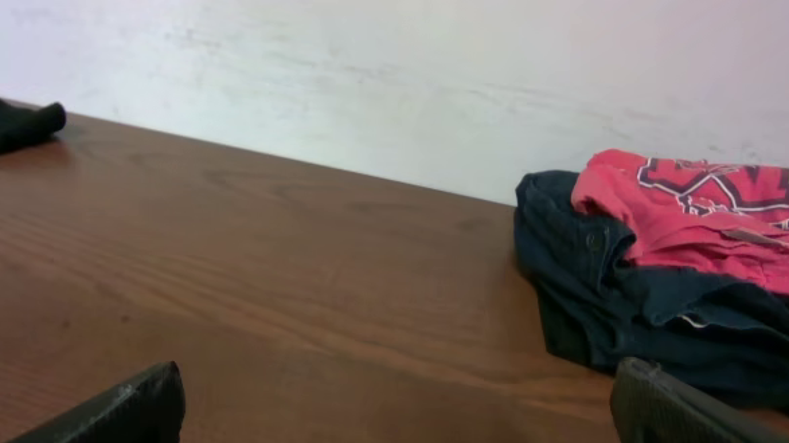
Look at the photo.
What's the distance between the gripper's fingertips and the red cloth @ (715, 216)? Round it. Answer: Approx. 0.37 meters
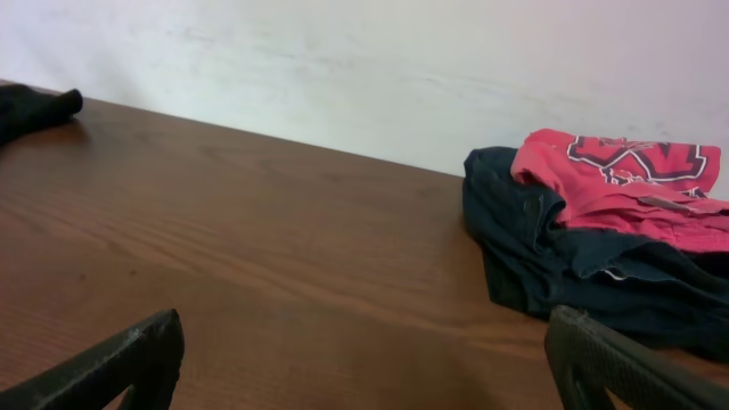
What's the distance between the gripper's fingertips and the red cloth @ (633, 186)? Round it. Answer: Approx. 0.37 meters
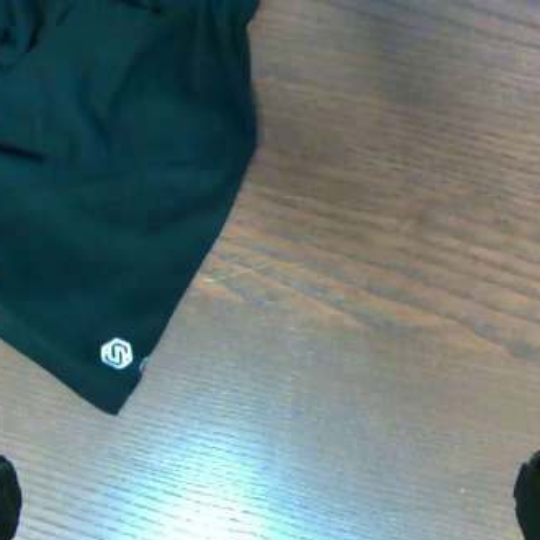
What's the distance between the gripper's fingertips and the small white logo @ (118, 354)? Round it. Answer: Approx. 0.23 meters
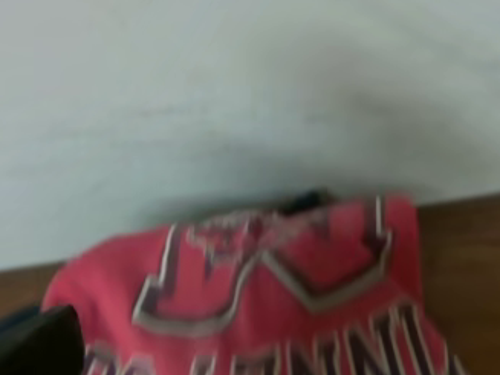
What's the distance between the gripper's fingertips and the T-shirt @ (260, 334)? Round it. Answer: Approx. 0.16 meters
